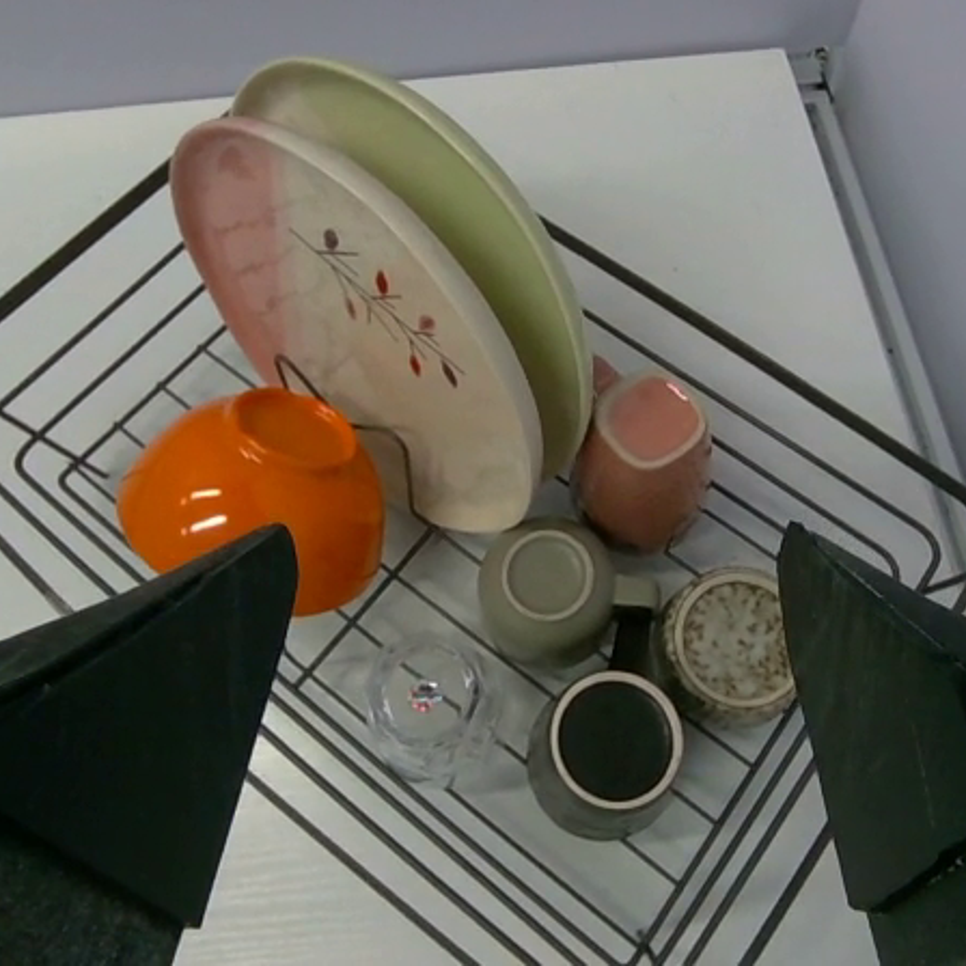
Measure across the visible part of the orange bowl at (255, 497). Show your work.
Actual size ≈ 10.4 cm
Edge pixels: (141, 455), (381, 531)
Size in pixels = √((381 − 141)² + (531 − 455)²) = 252 px
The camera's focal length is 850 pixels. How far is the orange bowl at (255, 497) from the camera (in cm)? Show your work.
Distance = focal length × actual size ÷ size in pixels = 850 × 10.4 ÷ 252 = 35.1 cm
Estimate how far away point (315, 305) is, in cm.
36.0
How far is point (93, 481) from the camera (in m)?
0.455
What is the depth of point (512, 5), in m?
0.538
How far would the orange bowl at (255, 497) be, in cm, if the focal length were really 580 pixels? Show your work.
Distance = focal length × actual size ÷ size in pixels = 580 × 10.4 ÷ 252 = 23.9 cm
